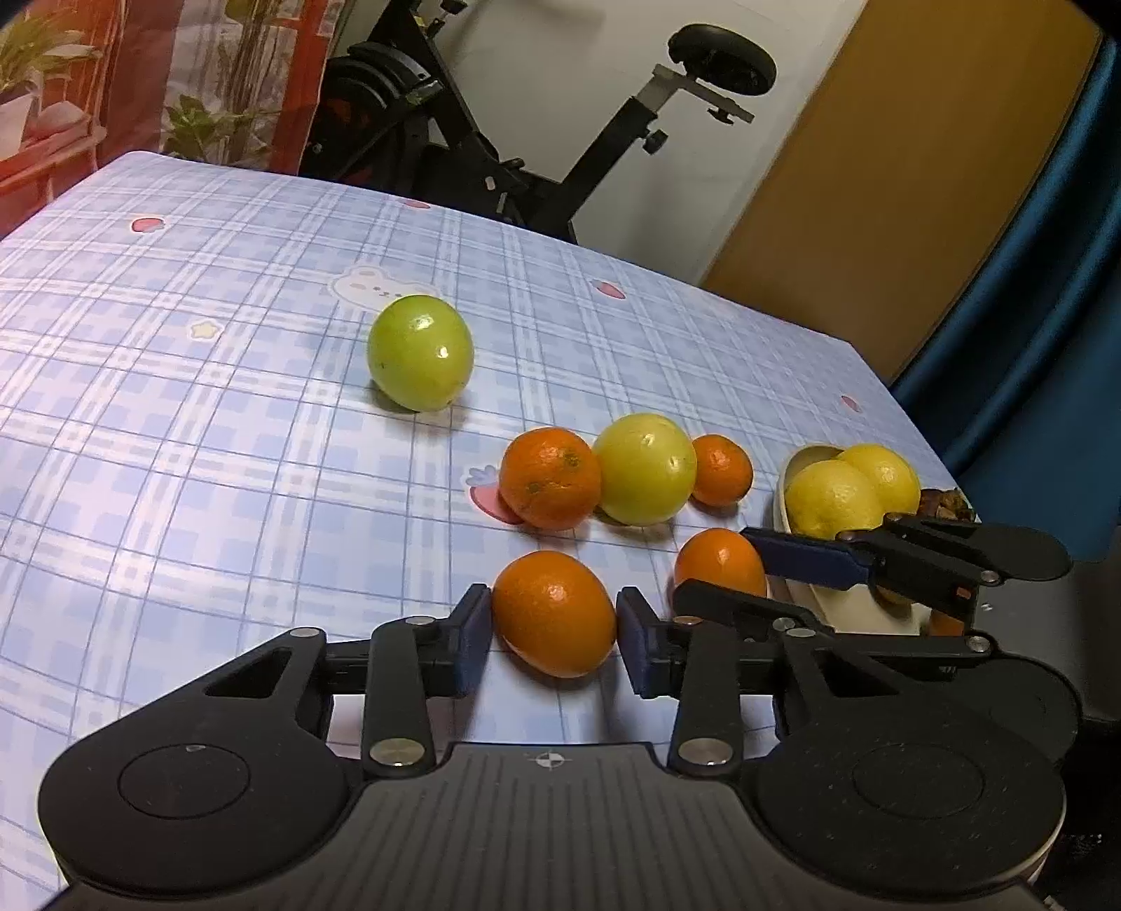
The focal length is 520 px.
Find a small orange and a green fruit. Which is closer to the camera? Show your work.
Small orange: at (721, 469), depth ≈ 23.5 cm
Green fruit: at (420, 351), depth ≈ 19.1 cm
Comparison: 19.1 < 23.5
Closer: green fruit
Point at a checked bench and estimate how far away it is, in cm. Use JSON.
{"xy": [209, 457], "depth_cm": 16.2}
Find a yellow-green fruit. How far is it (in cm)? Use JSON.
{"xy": [645, 469], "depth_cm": 19.8}
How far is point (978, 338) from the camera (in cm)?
51.3
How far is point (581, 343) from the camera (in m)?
0.313
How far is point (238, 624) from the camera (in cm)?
12.9
